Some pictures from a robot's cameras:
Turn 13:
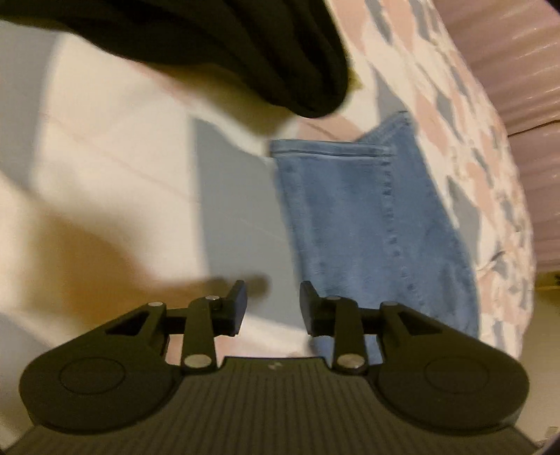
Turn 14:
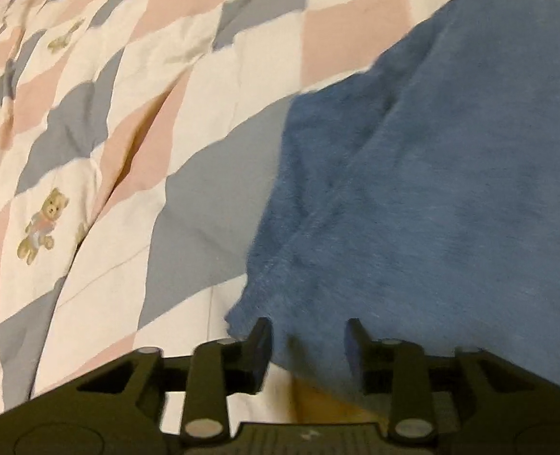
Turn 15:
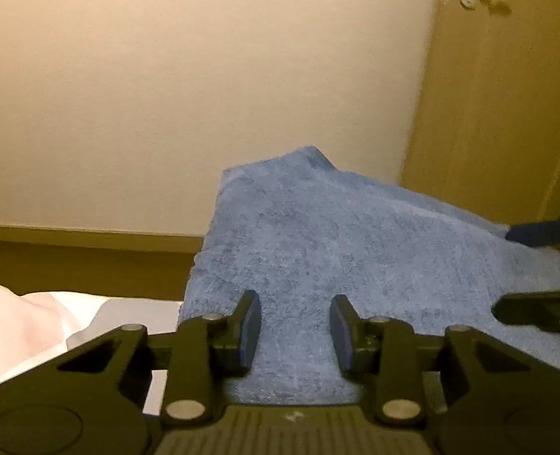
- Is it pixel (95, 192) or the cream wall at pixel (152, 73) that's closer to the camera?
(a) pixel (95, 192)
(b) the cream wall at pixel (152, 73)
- b
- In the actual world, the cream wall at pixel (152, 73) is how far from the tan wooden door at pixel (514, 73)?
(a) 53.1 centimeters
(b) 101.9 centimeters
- b
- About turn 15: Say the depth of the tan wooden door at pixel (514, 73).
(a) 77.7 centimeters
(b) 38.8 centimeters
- a
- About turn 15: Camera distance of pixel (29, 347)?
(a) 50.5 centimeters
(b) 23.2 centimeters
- b
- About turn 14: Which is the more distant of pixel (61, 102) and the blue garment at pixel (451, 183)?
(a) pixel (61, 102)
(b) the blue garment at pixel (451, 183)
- a
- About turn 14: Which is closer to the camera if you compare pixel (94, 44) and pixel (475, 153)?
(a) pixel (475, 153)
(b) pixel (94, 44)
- a
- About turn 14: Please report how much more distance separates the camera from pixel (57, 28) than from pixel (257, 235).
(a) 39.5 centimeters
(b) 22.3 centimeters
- b
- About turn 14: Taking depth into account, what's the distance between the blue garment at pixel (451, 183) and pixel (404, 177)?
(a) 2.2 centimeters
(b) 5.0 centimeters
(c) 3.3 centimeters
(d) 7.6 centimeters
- c
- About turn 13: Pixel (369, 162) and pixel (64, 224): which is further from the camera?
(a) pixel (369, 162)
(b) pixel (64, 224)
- a
